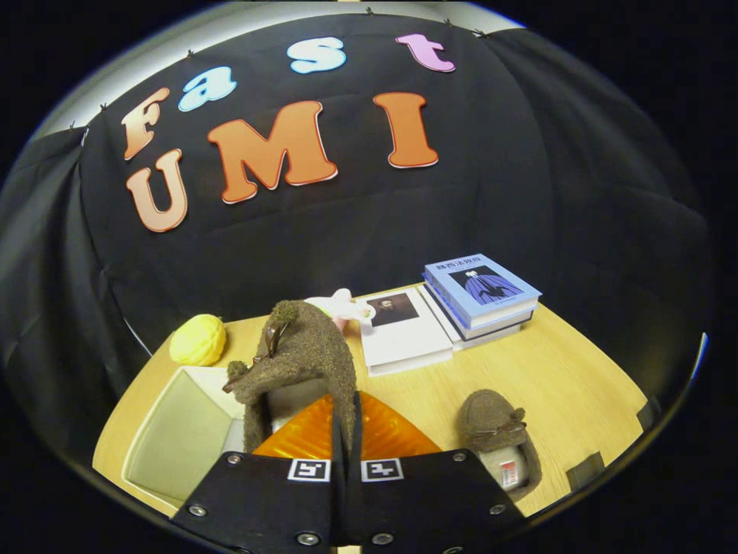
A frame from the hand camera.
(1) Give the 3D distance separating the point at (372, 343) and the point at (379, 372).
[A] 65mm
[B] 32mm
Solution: [A]
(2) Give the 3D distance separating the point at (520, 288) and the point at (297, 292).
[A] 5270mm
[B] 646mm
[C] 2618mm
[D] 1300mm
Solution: [B]
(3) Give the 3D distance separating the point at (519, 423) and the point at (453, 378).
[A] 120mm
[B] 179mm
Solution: [B]
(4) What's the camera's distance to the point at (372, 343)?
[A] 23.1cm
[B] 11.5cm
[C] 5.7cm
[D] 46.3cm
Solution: [D]
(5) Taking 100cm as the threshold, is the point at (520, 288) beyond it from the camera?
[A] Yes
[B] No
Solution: [B]
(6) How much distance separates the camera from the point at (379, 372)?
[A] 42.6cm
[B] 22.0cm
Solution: [A]
